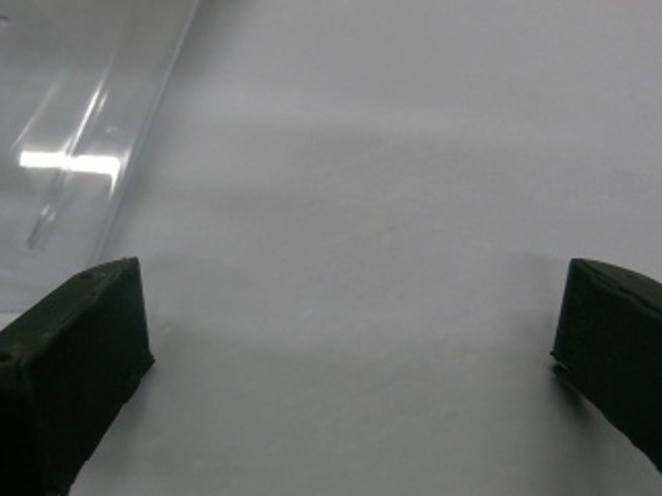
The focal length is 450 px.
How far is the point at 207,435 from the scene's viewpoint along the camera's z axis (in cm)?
9.3

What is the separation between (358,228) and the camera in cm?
11.5

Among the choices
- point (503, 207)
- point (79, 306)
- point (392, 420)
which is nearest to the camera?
point (79, 306)

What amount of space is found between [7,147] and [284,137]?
0.263 ft

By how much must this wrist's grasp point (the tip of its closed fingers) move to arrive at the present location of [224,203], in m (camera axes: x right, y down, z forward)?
(-0.033, -0.018, 0.005)

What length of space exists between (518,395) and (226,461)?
0.06 m

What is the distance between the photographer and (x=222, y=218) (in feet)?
0.38

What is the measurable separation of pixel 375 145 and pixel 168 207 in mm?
59

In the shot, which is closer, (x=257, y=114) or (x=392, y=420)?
(x=392, y=420)

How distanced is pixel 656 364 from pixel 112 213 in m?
0.12

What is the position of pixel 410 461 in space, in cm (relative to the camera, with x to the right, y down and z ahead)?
(1.6, 4.3, 9.2)

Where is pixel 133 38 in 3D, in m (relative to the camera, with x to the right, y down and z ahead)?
(-0.066, -0.070, 0.146)

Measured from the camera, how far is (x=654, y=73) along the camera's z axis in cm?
14.1

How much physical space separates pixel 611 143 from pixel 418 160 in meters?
0.06

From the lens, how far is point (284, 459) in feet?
0.30

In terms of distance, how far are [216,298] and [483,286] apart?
0.209 ft

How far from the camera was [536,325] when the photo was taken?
0.10 meters

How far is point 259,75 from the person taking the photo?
0.456 ft

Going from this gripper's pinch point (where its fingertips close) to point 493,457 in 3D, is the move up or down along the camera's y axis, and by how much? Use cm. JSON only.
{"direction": "down", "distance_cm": 3.6}

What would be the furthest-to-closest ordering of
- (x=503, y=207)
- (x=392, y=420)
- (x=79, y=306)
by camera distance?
(x=503, y=207) → (x=392, y=420) → (x=79, y=306)

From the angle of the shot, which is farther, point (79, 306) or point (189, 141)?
point (189, 141)

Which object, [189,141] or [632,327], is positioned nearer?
[632,327]

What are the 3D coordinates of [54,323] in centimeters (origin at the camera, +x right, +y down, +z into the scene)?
(-3.9, 1.1, 6.2)

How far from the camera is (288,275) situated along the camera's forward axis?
109 millimetres

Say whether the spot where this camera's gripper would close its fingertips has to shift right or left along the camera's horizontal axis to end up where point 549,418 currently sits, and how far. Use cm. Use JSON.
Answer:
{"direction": "right", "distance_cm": 4.1}

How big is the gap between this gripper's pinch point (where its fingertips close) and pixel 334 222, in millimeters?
14

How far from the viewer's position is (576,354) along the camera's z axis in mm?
82
